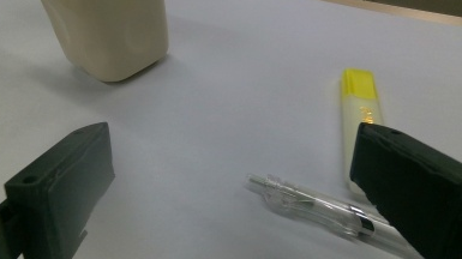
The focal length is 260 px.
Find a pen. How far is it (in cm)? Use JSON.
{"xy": [353, 222], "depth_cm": 12.9}
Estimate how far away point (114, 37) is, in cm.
20.0
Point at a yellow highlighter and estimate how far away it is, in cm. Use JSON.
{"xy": [360, 101], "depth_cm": 18.7}
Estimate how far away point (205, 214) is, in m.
0.14
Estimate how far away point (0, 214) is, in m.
0.05
